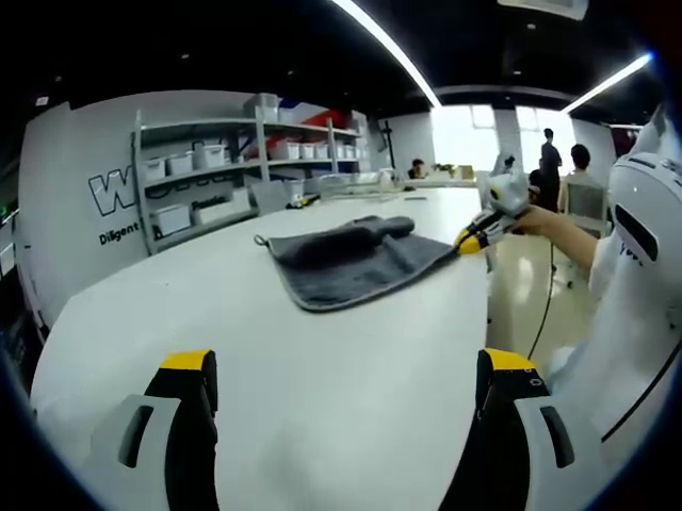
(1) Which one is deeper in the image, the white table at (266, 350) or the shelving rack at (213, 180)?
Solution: The shelving rack.
